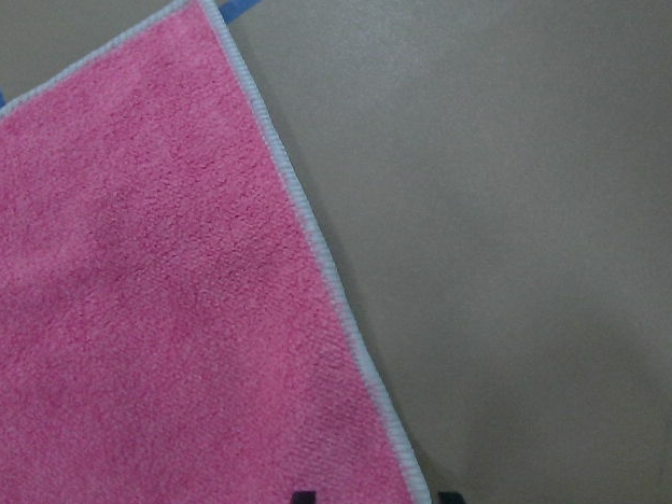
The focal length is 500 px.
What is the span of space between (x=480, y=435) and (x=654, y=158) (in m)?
0.112

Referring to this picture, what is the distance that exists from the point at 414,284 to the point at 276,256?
5.3 cm

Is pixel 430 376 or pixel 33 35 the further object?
pixel 33 35

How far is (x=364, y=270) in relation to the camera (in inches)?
7.32

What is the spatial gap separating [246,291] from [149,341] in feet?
0.146

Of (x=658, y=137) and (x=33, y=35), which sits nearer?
(x=658, y=137)

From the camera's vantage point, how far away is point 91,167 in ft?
0.724

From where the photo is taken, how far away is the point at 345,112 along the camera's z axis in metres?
0.200

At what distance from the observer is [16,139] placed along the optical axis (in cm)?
23.4

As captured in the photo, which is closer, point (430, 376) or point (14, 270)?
point (430, 376)

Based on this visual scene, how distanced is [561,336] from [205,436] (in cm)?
13.1

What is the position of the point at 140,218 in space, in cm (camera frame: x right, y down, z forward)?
(-8.2, -1.4, 20.9)

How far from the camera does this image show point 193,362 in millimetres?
191

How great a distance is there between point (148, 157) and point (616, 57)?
189 mm

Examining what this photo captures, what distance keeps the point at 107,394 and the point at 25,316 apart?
0.054 metres

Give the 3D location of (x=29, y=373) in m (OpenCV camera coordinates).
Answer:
(-0.128, 0.050, 0.206)

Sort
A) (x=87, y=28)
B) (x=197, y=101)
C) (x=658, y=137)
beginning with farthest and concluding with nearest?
(x=87, y=28) → (x=197, y=101) → (x=658, y=137)

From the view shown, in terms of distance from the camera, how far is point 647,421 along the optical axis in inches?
6.18

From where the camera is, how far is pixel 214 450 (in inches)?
7.16

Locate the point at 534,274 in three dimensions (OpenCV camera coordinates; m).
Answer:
(0.069, 0.008, 0.173)

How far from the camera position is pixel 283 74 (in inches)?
8.25

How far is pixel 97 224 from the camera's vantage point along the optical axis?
0.212 meters

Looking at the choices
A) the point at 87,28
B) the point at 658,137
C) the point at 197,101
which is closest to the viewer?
the point at 658,137
